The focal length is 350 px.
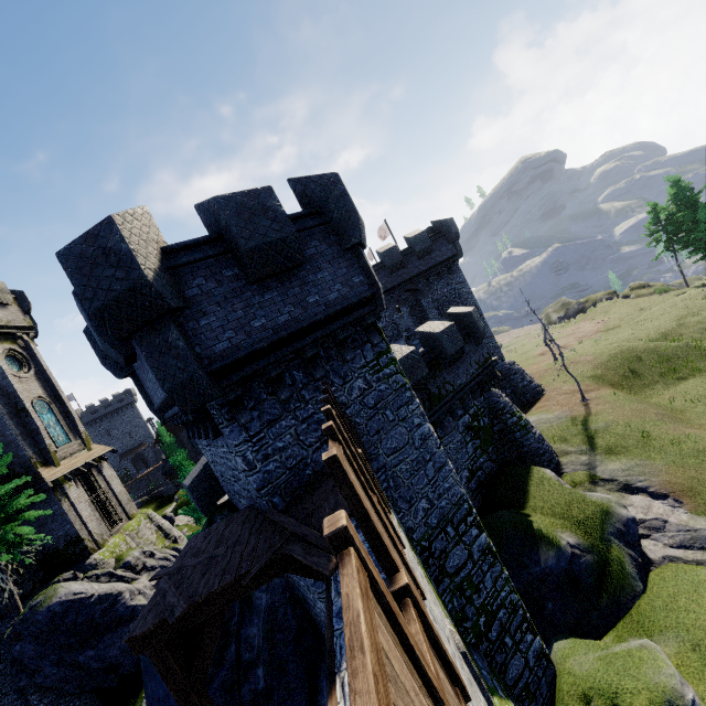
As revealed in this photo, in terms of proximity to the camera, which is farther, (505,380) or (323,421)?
(505,380)

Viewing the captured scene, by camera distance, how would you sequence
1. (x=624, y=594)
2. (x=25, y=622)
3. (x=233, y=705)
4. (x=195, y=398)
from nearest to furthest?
(x=195, y=398) → (x=233, y=705) → (x=624, y=594) → (x=25, y=622)

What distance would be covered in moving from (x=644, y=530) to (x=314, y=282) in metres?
16.4

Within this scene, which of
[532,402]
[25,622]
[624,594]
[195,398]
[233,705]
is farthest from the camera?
[532,402]

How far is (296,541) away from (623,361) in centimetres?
2995

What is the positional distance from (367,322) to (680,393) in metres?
24.1

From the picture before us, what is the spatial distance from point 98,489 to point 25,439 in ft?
20.2

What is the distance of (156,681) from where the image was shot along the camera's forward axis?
25.2 ft

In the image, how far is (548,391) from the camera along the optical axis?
27516 mm

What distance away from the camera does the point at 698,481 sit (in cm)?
1466

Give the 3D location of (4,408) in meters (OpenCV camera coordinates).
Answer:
(-22.51, 3.60, 22.83)

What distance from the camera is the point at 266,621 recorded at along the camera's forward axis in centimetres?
846

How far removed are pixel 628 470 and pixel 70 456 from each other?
34.6m

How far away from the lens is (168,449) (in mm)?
61812

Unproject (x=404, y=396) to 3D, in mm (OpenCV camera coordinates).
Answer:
(1428, 1213, 9828)

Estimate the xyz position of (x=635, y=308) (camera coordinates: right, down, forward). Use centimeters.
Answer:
(3745, -591, 4672)

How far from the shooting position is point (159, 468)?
61.0 meters

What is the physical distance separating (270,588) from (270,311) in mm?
6979

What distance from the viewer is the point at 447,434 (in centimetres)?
1744

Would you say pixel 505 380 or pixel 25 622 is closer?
pixel 25 622

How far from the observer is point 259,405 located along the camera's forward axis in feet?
25.2

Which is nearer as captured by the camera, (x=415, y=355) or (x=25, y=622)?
(x=415, y=355)

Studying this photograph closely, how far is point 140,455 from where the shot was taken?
247 ft
